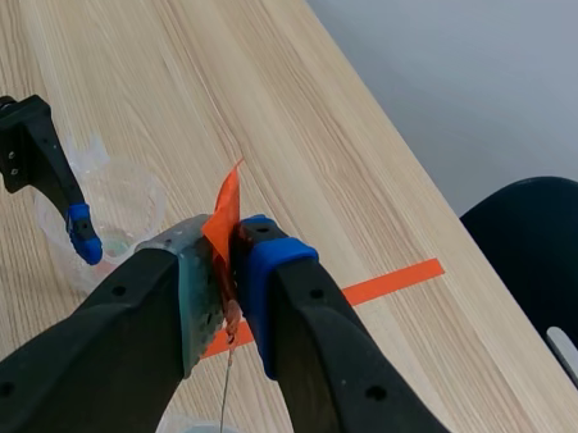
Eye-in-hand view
In this image, the depth of pixel (465, 194) is roughly 1.217 m.
In camera coordinates, pixel (440, 90) has a depth of 1.012 m.
Seen from the camera, of pixel (469, 155) and pixel (527, 218) the further one is pixel (469, 155).
